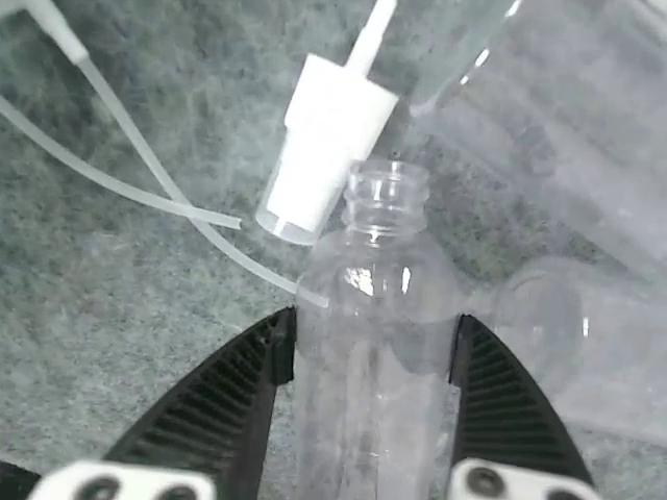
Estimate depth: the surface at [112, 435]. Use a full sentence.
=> The camera is separated from the surface at [112, 435] by 16.8 cm.
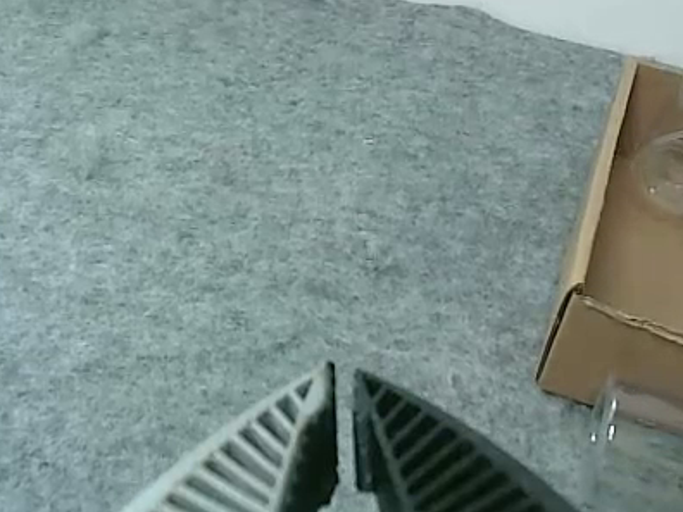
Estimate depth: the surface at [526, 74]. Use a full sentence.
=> The camera is separated from the surface at [526, 74] by 46.5 cm.
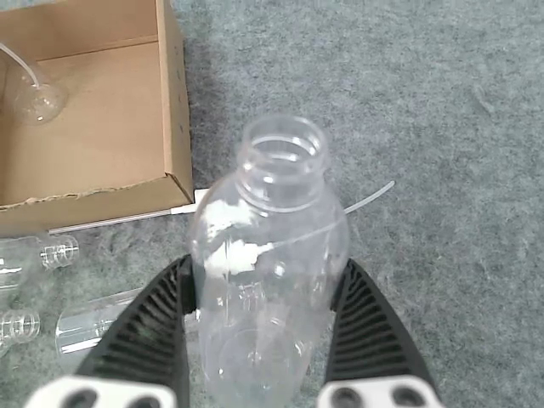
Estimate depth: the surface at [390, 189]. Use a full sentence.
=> The camera is separated from the surface at [390, 189] by 26.2 cm.
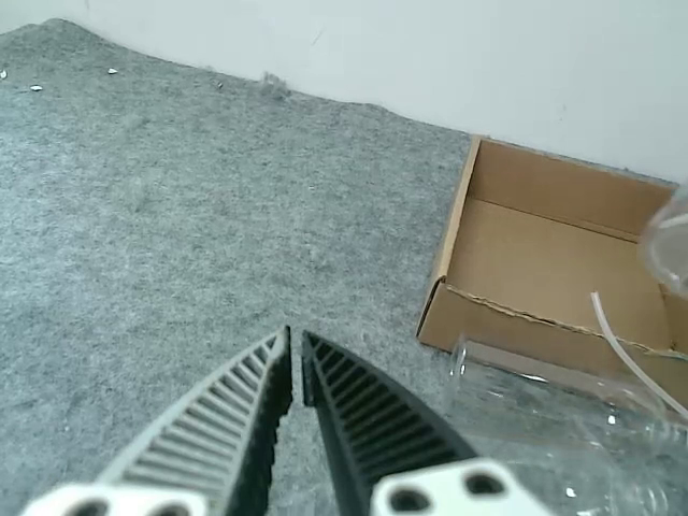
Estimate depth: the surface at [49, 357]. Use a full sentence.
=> The camera is separated from the surface at [49, 357] by 27.1 cm.
